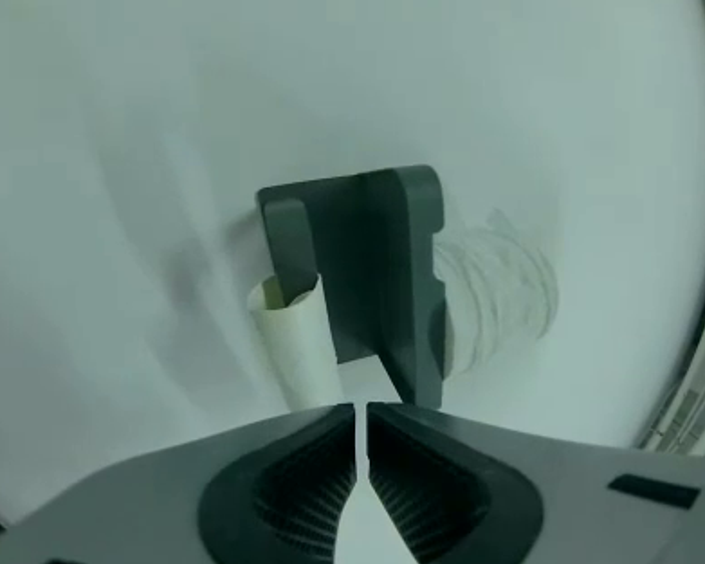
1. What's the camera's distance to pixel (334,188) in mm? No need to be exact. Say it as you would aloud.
one hundred eighty-six millimetres
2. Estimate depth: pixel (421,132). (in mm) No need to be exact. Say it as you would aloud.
one hundred ninety-one millimetres
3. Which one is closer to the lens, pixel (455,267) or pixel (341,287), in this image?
pixel (455,267)
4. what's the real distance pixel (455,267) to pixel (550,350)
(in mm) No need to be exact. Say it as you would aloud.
two hundred ninety-two millimetres
